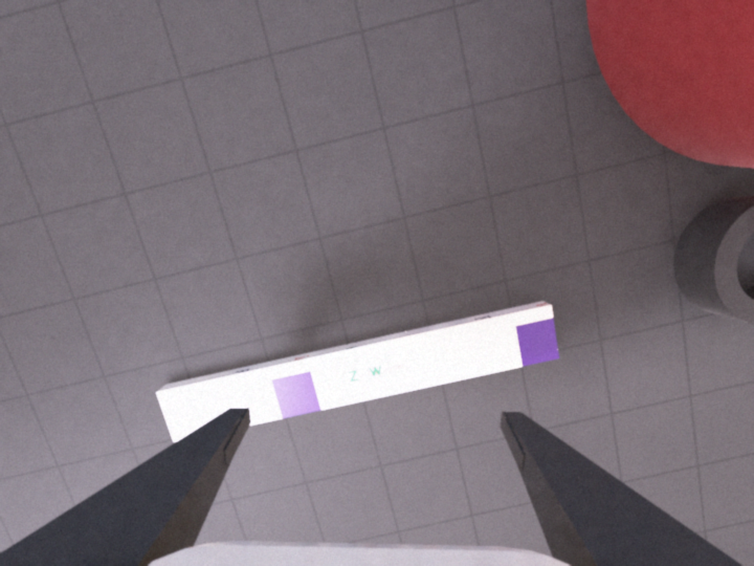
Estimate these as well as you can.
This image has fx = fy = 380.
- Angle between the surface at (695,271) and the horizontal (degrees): 90°
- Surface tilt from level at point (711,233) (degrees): 90°
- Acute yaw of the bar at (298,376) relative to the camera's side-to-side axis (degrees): 13°
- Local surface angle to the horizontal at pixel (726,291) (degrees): 0°
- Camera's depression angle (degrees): 80°
